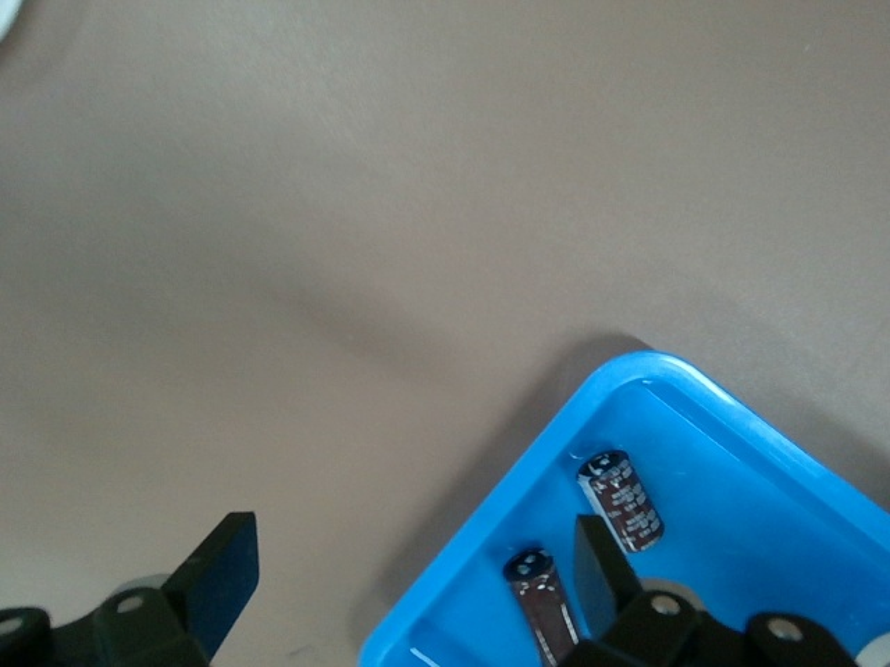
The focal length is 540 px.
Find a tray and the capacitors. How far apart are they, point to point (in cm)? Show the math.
Tray: at (652, 373), depth ~ 26.2 cm
Capacitors: at (543, 609), depth ~ 29.2 cm
Gap in the image plane ~ 13.9 cm
Depth gap = 29.2 - 26.2 = 3.0 cm
Distance = sqrt(gap in the image plane**2 + depth gap**2) = sqrt(13.9**2 + 3.0**2) = 14.2 cm
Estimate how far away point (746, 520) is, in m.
0.30
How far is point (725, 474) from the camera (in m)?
0.30
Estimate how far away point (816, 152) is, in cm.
26.8
